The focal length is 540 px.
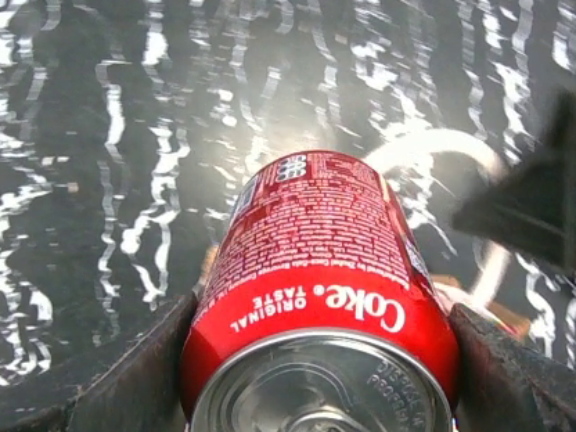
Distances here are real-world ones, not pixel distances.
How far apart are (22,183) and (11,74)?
8.8cm

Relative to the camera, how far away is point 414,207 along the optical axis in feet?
1.594

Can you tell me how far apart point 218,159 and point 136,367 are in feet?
1.245

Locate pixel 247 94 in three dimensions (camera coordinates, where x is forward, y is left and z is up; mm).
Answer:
(473, 34, 103)

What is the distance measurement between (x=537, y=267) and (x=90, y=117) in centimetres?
42.0

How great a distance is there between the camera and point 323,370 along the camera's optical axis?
96mm

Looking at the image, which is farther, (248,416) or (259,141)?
(259,141)

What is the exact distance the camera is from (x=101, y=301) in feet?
1.509

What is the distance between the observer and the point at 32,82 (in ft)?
1.500

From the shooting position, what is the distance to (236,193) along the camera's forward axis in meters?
0.471

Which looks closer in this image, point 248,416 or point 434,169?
point 248,416

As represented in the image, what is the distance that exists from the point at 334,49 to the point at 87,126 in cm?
21.8

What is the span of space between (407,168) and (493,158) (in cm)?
19.9

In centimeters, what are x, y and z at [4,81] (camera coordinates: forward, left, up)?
(45.5, 22.6, 10.8)

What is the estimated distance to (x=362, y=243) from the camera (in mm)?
126

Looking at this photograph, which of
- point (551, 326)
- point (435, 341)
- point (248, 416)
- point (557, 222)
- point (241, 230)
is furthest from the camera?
point (551, 326)

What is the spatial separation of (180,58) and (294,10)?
0.348 feet

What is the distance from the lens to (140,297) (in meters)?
0.463

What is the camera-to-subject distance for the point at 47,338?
45.6cm

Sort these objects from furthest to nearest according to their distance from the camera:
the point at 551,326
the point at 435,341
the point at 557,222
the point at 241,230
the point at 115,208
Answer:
the point at 551,326 → the point at 115,208 → the point at 557,222 → the point at 241,230 → the point at 435,341

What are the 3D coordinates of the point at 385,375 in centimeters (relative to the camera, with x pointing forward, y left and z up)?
(9.0, -1.7, -2.7)

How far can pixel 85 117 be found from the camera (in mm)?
461
